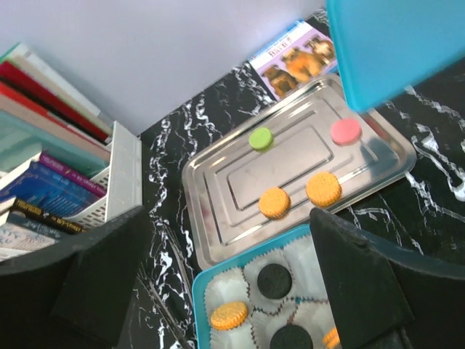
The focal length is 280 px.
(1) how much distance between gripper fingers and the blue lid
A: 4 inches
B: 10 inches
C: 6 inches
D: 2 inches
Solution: B
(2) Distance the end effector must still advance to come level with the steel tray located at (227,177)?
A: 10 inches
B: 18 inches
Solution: A
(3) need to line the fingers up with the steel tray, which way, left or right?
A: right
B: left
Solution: B
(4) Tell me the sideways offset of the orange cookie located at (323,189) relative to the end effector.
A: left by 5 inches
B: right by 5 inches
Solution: B
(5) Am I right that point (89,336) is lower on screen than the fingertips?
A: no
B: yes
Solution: B
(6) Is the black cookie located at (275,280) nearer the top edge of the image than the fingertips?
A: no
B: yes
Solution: A
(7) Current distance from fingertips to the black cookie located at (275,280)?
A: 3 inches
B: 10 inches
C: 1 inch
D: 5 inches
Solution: B
